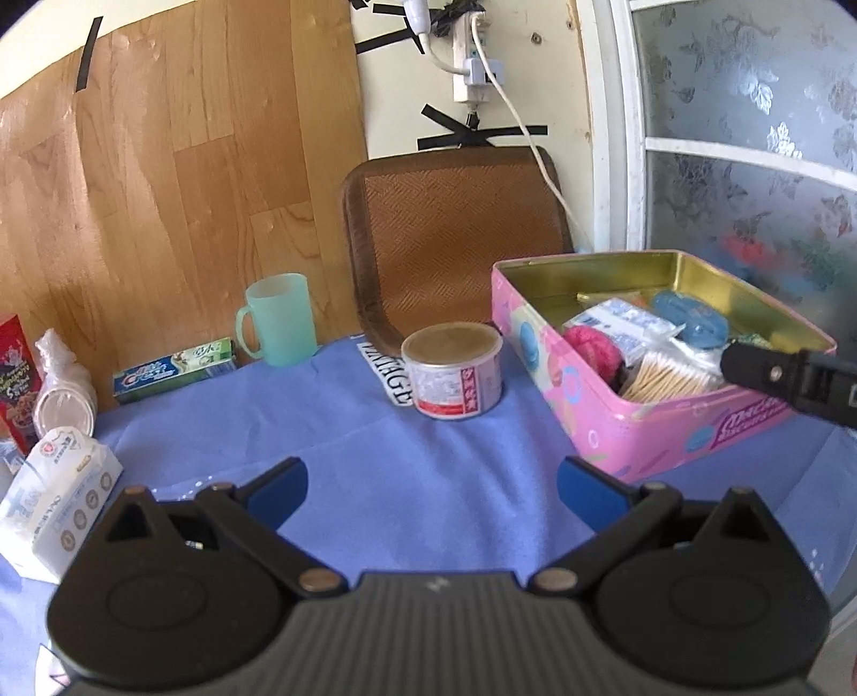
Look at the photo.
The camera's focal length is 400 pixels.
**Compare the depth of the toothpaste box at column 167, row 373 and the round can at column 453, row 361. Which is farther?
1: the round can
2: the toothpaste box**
2

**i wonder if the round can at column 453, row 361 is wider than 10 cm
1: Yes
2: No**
2

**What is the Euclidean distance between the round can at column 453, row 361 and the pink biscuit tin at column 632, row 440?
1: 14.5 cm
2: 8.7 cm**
1

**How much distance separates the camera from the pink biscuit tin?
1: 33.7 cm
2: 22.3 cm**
2

